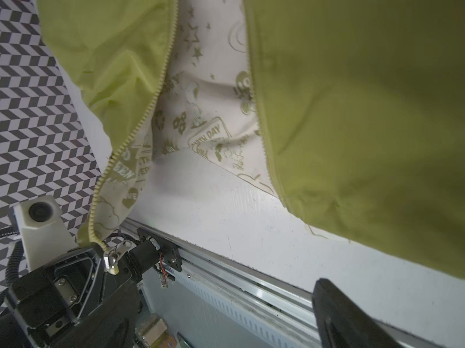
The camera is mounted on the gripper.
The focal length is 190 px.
Measure how far the fabric seen at column 366, row 71 sits above or below the gripper's centerline in the wrist view. [centimetres] up: 9.0
How far do I shift left or right to line up with the fabric seen at column 366, row 71? [centimetres] right: 9.4
With 9.7 centimetres more along my pointing direction, would I still be short of the fabric seen at column 366, row 71? Nope
